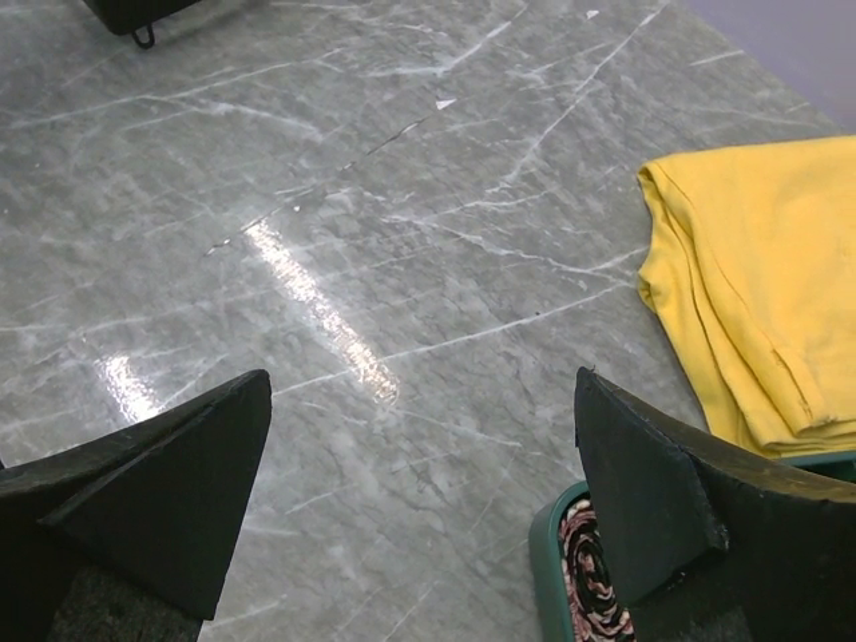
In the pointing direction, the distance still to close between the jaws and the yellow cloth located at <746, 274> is 19.1 cm.
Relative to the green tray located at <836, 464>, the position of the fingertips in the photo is higher.
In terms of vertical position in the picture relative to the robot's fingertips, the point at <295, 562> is further down.
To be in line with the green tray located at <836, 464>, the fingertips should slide 22.7 cm right.
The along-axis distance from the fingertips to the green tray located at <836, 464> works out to 4.3 cm.
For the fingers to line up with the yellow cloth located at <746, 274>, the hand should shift 23.1 cm right.
